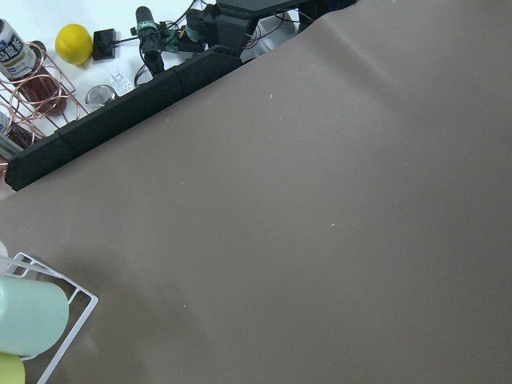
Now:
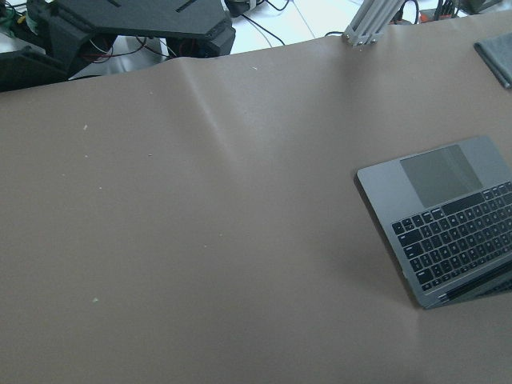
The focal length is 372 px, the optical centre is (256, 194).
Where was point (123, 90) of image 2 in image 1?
[288, 58]
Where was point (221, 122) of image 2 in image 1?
[379, 57]
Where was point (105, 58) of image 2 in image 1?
[253, 43]
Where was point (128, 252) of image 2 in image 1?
[342, 183]
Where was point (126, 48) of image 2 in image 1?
[264, 30]
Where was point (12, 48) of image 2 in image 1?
[179, 61]
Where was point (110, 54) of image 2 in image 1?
[254, 38]
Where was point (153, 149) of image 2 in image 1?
[330, 97]
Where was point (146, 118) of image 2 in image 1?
[315, 73]
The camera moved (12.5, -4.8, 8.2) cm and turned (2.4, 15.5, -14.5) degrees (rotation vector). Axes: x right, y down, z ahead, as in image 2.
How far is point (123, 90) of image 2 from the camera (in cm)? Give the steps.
Match in image 1: (288, 58)
Lens distortion: small
With the camera's turn undone = (288, 58) rotated by (-2.4, -15.5, 14.5) degrees = (219, 75)
Parallax in x = 219 - 123 = 96 px
Pixels from centre = 219 - 256 = -37 px
Depth = (focal length * move right - pixels from centre * move ahead) / parallax = (372 * 12.5 - (-37) * 8.2) / 96 = (4650 - (-303.4)) / 96 = 4953.4 / 96 = 51.6 cm
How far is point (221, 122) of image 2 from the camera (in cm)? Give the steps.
Match in image 1: (379, 57)
Lens distortion: small
With the camera's turn undone = (379, 57) rotated by (-2.4, -15.5, 14.5) degrees = (300, 102)
Parallax in x = 300 - 221 = 79 px
Pixels from centre = 300 - 256 = 44 px
Depth = (focal length * move right - pixels from centre * move ahead) / parallax = (372 * 12.5 - 44 * 8.2) / 79 = (4650 - 360.8) / 79 = 4289.2 / 79 = 54.3 cm
